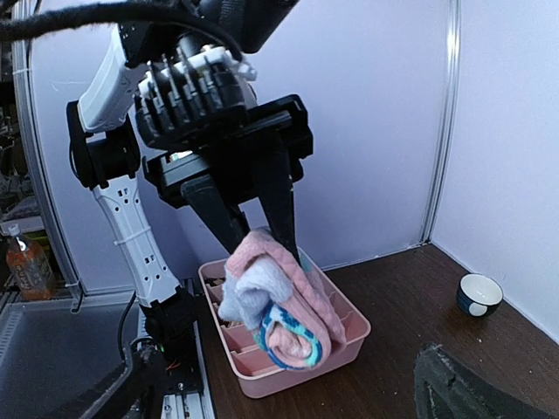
what is distance of the spot at pixel (335, 183) to the camera
(in centimetres) Format: JSON -> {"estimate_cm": 71.2}
I'm wondering how far the spot at pixel (119, 394) is from the spot at pixel (113, 356). (in centimetres) Format: JSON -> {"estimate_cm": 53.6}
Which is farther out, the spot at pixel (124, 96) or the spot at pixel (195, 80)? Format: JSON -> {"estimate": "spot at pixel (124, 96)"}
